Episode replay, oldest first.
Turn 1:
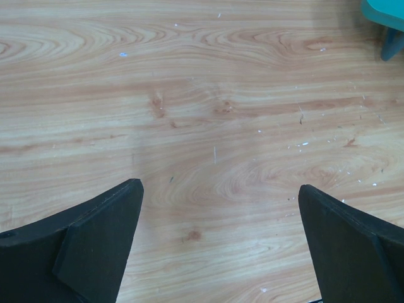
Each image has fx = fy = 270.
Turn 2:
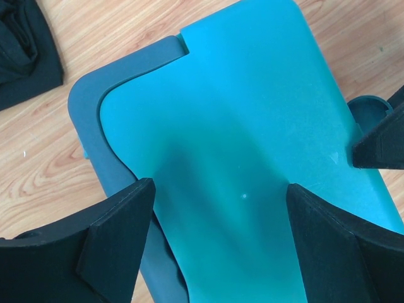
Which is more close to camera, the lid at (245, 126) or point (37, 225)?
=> lid at (245, 126)
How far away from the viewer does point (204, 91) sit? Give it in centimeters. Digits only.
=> 15.3
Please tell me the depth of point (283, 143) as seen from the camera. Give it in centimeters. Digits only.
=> 14.8
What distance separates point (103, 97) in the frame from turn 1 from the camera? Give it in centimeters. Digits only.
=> 34.7
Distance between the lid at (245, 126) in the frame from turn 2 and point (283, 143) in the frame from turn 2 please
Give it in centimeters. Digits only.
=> 2.3
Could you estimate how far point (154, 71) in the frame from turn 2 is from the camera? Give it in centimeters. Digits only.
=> 15.6
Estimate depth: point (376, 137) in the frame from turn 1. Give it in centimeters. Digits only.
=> 39.8
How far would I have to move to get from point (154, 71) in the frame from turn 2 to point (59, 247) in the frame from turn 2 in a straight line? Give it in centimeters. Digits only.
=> 11.3
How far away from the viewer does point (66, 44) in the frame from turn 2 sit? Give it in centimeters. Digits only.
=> 33.2
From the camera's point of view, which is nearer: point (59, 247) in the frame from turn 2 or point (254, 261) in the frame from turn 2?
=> point (59, 247) in the frame from turn 2
